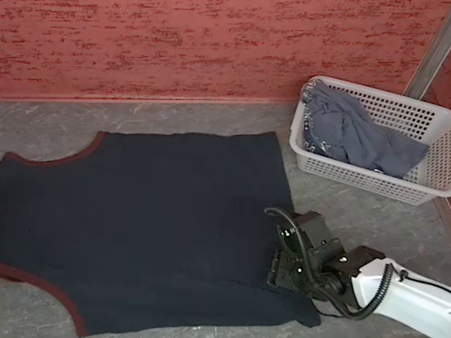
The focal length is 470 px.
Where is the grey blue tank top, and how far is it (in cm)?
(335, 124), 103.7 cm
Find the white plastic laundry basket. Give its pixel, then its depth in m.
(379, 141), 1.093 m
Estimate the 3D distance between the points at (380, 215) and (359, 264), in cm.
44.5
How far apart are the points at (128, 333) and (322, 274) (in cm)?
38.7
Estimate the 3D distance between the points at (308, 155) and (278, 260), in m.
0.29
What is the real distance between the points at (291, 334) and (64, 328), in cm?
41.9
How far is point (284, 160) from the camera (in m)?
1.12
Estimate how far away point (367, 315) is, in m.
0.56
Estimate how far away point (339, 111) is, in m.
1.07
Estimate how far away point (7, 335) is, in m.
0.85
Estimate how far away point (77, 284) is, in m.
0.89
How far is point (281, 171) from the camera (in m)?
1.10
